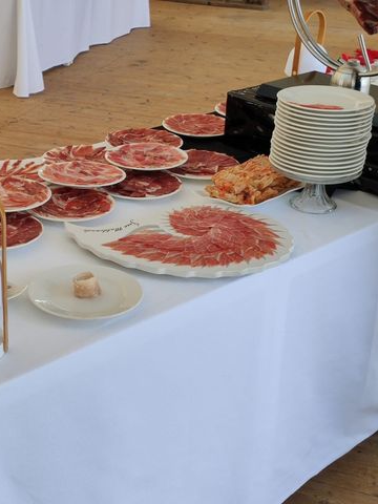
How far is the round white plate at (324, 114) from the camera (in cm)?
144.1
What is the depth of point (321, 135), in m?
1.448
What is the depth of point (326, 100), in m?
1.498
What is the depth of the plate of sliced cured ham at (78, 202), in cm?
150.5
